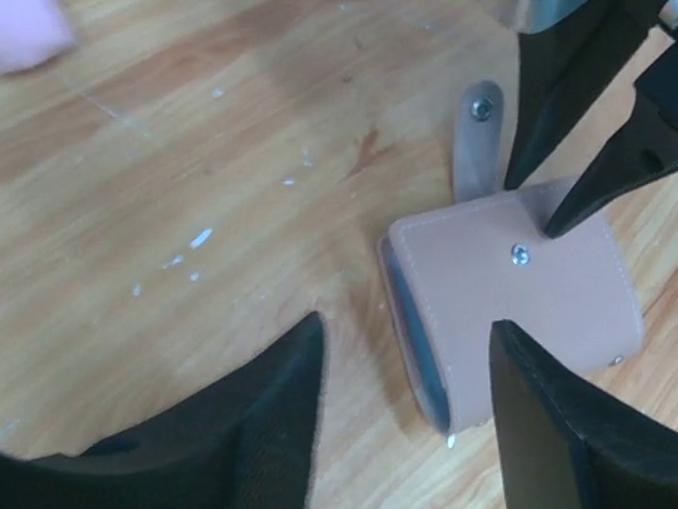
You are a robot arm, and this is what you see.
Between pixel (428, 149) and pixel (22, 386), the one more in the foreground is pixel (22, 386).
The camera depth at pixel (524, 506) is 9cm.
Straight-line distance, pixel (428, 149) to pixel (595, 353): 11cm.
How much farther pixel (595, 353) is than pixel (114, 347) from the camera: 4cm.
Weighing pixel (514, 355) against pixel (634, 143) for camera distance, the nearer is pixel (514, 355).
The actual distance between pixel (524, 506) and pixel (22, 386) is close to 15cm.
